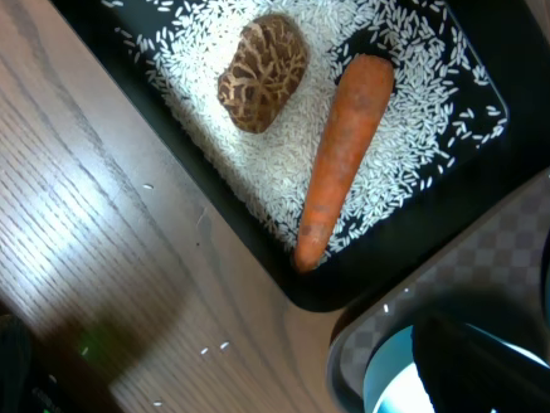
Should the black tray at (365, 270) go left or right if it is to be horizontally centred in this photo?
left
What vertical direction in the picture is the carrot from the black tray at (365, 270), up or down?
up
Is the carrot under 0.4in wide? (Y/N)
N
